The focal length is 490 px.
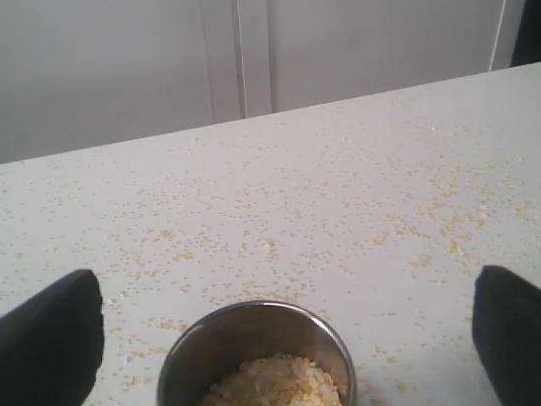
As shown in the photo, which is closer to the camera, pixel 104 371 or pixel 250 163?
pixel 104 371

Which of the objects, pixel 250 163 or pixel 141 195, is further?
pixel 250 163

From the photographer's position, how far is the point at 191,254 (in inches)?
13.16

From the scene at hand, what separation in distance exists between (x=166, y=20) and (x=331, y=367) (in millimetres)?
748

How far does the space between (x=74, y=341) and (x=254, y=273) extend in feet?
0.699

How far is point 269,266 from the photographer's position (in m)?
0.322

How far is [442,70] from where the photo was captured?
1.085m

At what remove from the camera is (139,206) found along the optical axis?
0.381 m

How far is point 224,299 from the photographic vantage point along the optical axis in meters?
0.302

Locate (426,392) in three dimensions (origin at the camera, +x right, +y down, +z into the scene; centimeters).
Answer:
(7.7, 9.3, 24.7)

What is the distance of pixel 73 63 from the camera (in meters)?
0.797

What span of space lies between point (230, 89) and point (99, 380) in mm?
732

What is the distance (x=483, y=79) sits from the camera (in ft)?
1.755

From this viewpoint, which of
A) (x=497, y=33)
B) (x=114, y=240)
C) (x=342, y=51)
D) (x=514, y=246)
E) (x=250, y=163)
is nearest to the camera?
(x=514, y=246)

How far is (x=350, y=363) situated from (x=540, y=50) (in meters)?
1.159

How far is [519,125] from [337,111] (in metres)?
0.173

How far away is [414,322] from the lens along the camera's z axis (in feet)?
0.919

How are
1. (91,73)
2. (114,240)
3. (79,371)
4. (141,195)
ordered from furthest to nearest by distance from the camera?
(91,73) → (141,195) → (114,240) → (79,371)

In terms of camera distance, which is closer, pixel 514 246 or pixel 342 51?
pixel 514 246

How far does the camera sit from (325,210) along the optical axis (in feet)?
1.198

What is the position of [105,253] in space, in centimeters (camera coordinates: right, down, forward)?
(-11.2, 3.4, 34.0)

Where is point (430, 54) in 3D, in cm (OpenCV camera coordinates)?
(34.9, -32.3, 104.5)

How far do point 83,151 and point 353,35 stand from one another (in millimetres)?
661
